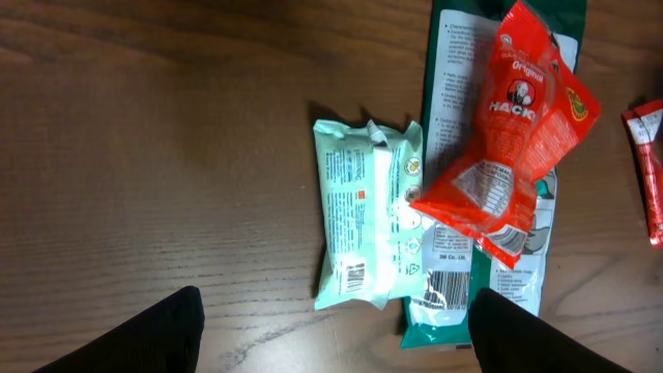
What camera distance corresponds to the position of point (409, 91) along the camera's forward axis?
0.830 feet

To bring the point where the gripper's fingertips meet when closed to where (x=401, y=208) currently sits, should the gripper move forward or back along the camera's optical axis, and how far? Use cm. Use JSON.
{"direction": "forward", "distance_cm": 13.7}

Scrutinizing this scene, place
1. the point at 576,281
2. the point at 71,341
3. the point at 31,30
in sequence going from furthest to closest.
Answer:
the point at 576,281, the point at 71,341, the point at 31,30

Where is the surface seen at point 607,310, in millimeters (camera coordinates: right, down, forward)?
(282, 128, 344)

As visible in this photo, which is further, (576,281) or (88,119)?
(576,281)

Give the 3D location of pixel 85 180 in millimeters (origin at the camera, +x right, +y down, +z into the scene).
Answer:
(-149, -4, 200)

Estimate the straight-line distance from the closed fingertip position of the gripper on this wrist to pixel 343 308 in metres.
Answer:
0.173

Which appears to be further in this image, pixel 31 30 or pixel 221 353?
pixel 221 353

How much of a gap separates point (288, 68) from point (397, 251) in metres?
0.146

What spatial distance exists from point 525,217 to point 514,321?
190 millimetres

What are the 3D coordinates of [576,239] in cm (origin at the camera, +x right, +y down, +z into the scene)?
(23.3, 5.1, 32.0)

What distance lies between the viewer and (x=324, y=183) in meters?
0.218

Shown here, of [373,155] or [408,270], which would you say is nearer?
[373,155]

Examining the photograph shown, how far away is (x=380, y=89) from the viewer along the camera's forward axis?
246 millimetres

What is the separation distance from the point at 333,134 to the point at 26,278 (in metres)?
0.203

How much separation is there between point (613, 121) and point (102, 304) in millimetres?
448

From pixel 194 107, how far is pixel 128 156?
0.163ft

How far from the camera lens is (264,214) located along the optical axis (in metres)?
0.233

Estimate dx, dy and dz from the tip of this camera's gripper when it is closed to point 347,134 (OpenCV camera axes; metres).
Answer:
(0.010, -0.069, 0.130)

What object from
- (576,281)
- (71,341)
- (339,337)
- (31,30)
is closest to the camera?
(31,30)

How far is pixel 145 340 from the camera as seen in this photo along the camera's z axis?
0.070 m

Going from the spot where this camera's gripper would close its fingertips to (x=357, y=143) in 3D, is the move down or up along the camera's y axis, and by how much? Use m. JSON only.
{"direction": "up", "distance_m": 0.062}

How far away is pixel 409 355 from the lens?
0.915 ft

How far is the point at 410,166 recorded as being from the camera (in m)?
0.230

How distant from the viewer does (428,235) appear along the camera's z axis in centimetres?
25.5

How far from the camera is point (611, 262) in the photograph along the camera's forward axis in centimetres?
33.8

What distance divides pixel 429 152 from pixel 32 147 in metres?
0.250
